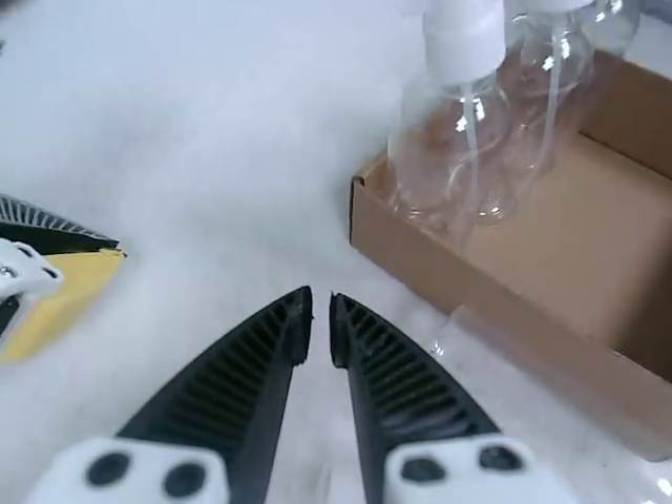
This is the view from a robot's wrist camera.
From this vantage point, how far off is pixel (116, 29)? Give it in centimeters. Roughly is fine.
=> Somewhere near 39 centimeters.
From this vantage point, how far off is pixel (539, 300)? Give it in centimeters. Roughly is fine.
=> Somewhere near 25 centimeters.
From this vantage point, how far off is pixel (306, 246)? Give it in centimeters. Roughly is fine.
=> Somewhere near 27 centimeters.
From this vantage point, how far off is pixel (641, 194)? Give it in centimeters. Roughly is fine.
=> Somewhere near 30 centimeters.
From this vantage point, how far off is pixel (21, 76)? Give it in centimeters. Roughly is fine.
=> Somewhere near 35 centimeters.
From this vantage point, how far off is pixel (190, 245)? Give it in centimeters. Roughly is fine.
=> Somewhere near 26 centimeters.
